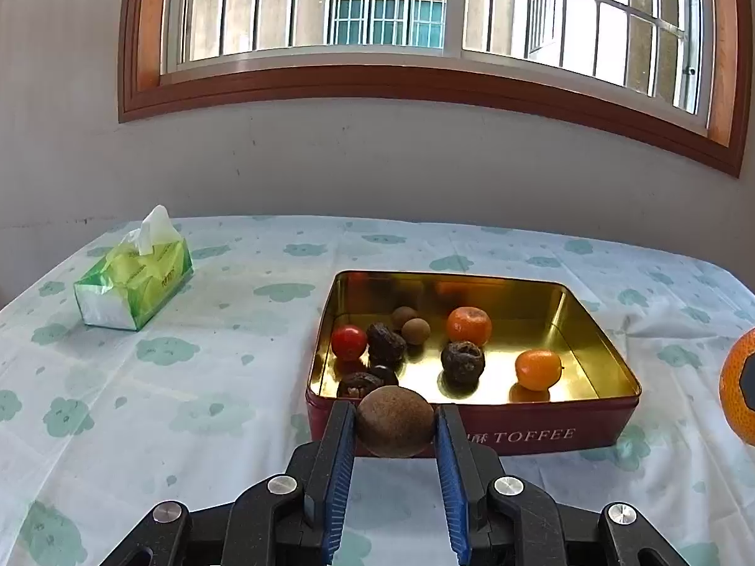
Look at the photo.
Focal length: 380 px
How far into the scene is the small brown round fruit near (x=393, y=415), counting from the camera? 0.113m
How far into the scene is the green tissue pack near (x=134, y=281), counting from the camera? 0.329m
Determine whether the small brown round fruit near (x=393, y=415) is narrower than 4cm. yes
